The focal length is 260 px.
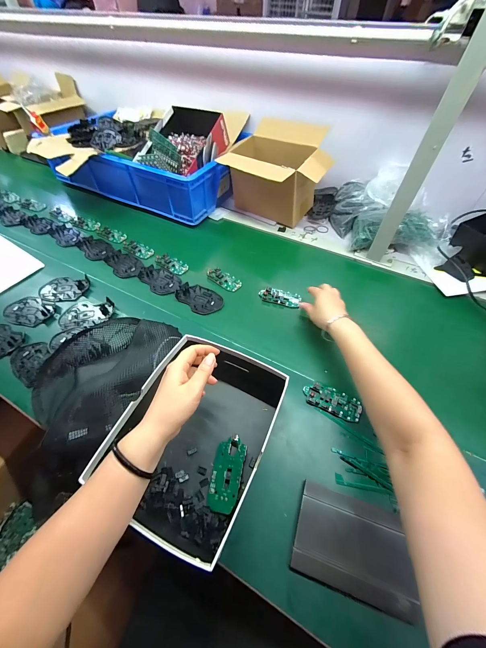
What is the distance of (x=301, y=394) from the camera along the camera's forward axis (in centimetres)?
46.6

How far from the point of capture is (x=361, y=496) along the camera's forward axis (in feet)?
1.208

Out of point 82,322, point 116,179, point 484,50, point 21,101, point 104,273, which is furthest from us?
point 21,101

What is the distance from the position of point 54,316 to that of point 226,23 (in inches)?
36.24

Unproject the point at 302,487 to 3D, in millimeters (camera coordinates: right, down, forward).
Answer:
(86, 236, 371)

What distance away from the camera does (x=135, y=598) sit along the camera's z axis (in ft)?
1.519

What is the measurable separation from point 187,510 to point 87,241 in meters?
0.727

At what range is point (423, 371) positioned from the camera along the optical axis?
1.971ft

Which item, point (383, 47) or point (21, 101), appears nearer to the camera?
point (383, 47)

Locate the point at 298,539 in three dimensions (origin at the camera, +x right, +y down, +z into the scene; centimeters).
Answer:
(7.3, 28.5, 34.0)

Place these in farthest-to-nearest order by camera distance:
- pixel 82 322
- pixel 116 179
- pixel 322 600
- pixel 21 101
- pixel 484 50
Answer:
pixel 21 101
pixel 116 179
pixel 82 322
pixel 484 50
pixel 322 600

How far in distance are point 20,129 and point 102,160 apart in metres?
0.674

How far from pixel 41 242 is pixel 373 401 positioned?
0.921 metres

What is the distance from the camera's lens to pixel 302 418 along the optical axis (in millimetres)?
439

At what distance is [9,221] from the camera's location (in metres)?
0.799

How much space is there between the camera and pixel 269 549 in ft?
1.117

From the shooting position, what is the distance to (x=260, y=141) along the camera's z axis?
78.4cm

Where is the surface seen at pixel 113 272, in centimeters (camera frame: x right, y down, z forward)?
(-33.3, -13.3, 66.2)

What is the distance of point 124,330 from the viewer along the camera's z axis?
0.485m

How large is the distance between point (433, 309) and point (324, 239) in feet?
1.090

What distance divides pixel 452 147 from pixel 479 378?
0.604 metres

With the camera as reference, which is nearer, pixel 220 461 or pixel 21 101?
pixel 220 461

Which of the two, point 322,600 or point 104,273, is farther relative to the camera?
point 104,273
